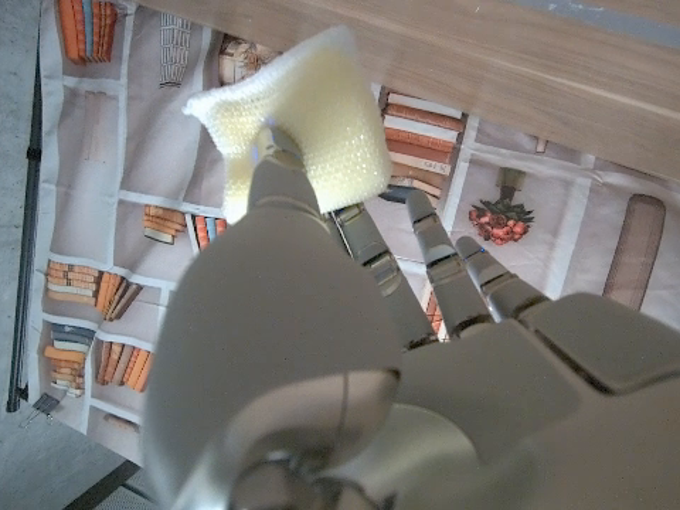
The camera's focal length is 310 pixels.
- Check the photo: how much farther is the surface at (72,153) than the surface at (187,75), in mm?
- The depth gap between the surface at (187,75) and the farther surface at (72,153) is 108 mm.
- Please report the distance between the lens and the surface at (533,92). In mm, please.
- The surface at (533,92) lies at roughly 359 mm from the camera.
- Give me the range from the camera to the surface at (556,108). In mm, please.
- Seen from the camera, the surface at (556,108) lies at a depth of 367 mm.
